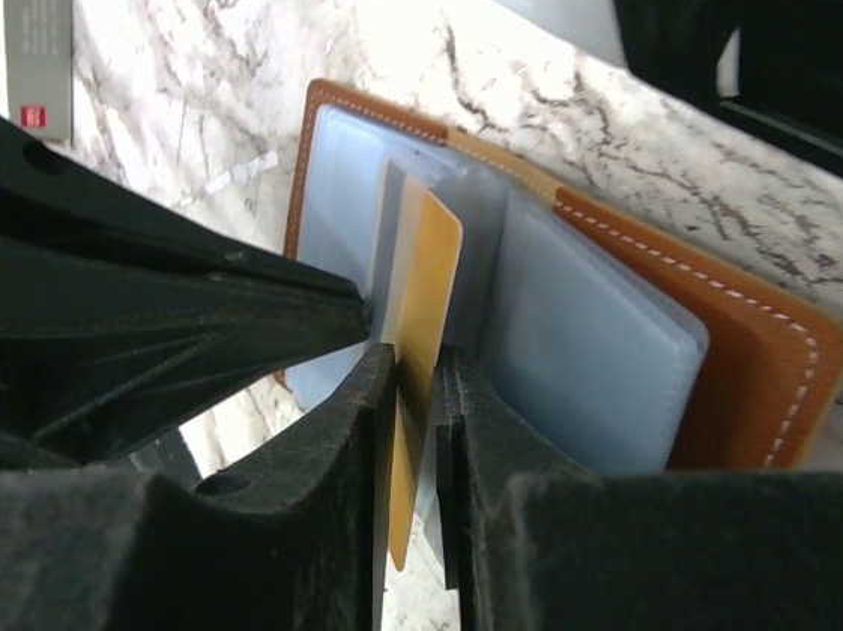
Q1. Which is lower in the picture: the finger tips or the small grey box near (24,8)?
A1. The finger tips are lower in the picture.

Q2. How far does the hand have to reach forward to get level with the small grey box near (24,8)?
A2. Along the gripper's pointing direction, the small grey box near (24,8) lies ahead of the fingertips by 26.3 cm.

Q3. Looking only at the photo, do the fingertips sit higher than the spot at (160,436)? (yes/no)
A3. Yes.

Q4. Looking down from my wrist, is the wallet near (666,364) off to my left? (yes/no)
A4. no

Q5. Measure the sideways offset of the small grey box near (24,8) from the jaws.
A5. Taken left-right from the claw, the small grey box near (24,8) is located 22.5 cm left.

